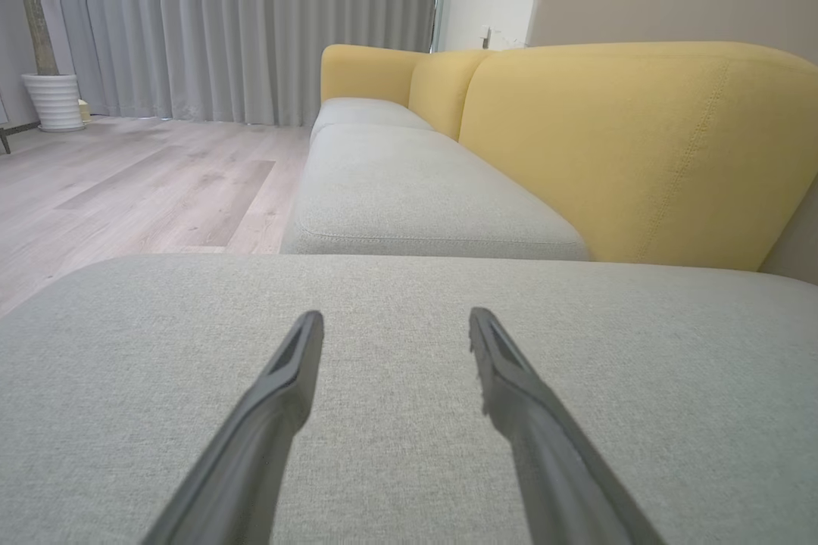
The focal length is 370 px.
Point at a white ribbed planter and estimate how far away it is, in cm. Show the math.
Position in the image: (51, 89)
Edges: (34, 104), (77, 98)
Size in the image = sqrt((77 - 34)^2 + (104 - 98)^2) = 43 px
Real size: about 27.9 cm
Depth = focal length * real size / size in the image = 370 * 27.9 / 43 = 240.1 cm
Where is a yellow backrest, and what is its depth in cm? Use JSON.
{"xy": [664, 137], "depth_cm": 57.7}
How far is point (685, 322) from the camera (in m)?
0.359
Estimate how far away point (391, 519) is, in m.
0.187
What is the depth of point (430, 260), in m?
0.464
